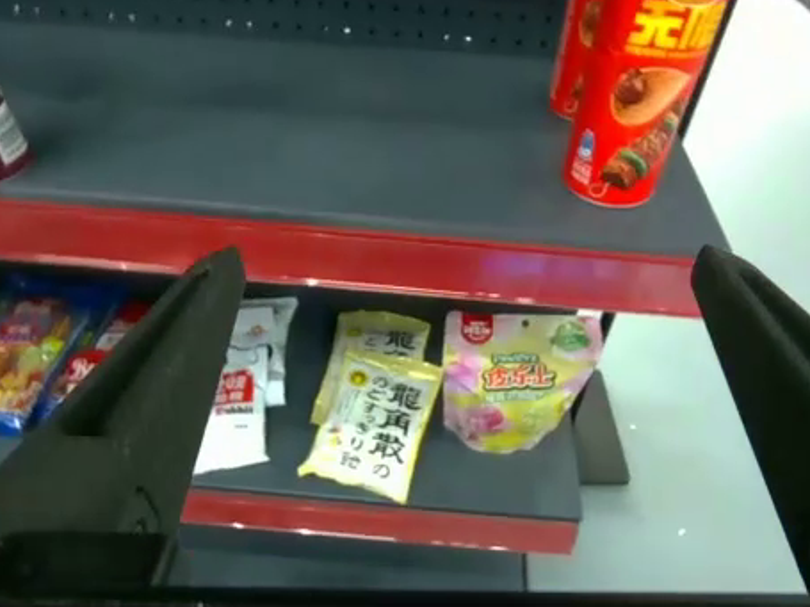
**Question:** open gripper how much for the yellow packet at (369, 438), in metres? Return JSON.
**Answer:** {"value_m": 0.12}

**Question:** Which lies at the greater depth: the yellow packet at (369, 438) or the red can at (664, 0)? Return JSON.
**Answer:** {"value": "yellow packet"}

